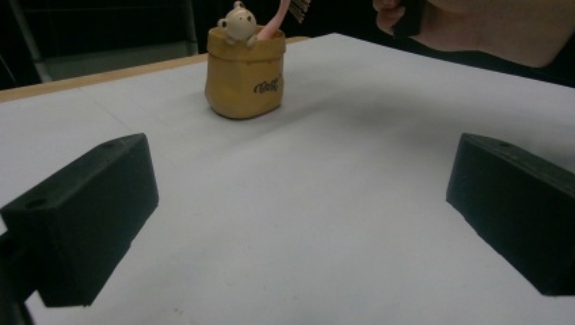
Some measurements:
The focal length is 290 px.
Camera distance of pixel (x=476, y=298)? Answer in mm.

It's about 153 mm away.

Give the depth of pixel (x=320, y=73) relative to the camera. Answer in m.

The depth is 0.432 m.

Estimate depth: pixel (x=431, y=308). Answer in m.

Estimated at 0.146 m.

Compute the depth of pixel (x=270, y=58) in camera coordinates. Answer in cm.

27.9 cm from the camera.

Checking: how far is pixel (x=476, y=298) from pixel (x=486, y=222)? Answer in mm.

Looks like 111 mm.

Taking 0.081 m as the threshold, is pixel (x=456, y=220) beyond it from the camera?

Yes.

